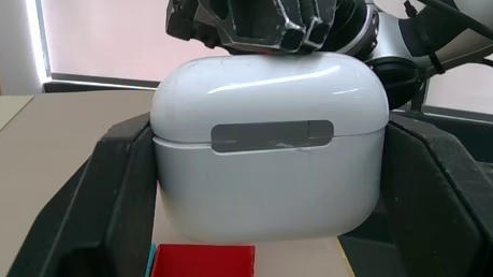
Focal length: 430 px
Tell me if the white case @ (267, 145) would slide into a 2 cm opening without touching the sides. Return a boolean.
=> false
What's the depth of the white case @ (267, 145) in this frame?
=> 8.8 cm.
